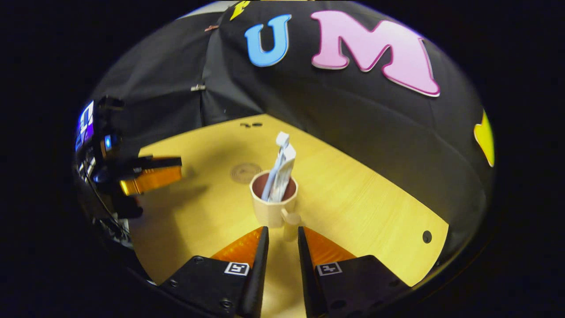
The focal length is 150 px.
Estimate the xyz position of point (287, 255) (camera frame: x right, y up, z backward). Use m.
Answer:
(0.007, -0.172, -0.189)

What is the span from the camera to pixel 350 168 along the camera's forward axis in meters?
0.414

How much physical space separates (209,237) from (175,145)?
495 mm

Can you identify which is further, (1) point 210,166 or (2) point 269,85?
(2) point 269,85

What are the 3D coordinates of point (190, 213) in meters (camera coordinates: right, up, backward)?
(-0.200, -0.122, -0.239)

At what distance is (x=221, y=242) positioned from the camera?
0.197 m

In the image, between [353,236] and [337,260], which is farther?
[353,236]

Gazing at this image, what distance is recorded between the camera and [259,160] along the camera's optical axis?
0.427 m

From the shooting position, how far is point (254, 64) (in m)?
0.531

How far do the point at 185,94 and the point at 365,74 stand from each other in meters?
1.143

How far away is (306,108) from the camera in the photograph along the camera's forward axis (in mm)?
516

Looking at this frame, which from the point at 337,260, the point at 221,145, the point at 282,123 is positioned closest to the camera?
the point at 337,260

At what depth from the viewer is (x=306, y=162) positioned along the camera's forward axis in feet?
1.417

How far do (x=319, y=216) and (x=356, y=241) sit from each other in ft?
0.332

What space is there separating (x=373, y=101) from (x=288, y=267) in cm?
45.3

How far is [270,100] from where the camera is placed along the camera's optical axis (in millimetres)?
664

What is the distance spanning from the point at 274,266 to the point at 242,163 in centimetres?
32.2

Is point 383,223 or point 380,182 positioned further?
point 380,182

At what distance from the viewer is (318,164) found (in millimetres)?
426

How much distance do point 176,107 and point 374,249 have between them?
4.430 ft

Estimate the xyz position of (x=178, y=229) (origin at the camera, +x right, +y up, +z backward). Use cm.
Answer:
(-21.3, -15.2, -19.9)

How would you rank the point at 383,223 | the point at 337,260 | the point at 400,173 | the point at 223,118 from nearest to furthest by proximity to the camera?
the point at 337,260 < the point at 383,223 < the point at 400,173 < the point at 223,118

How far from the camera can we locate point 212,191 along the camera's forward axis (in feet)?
0.998
